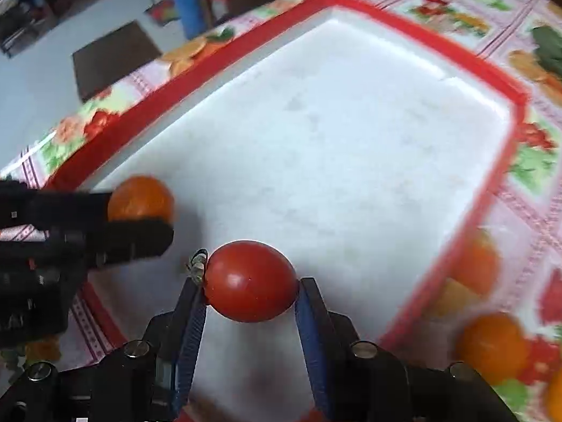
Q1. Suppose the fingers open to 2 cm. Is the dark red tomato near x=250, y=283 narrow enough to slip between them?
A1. no

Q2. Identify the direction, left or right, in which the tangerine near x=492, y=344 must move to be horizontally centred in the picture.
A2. left

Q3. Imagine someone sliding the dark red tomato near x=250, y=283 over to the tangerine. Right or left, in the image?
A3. right

